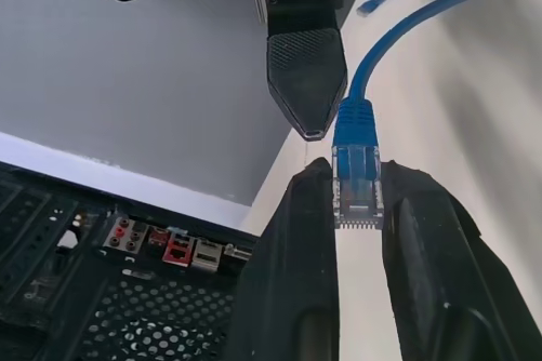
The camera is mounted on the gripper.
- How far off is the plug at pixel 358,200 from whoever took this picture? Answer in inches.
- Close to 3.5 inches.
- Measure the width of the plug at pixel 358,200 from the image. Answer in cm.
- About 1.1 centimetres across.
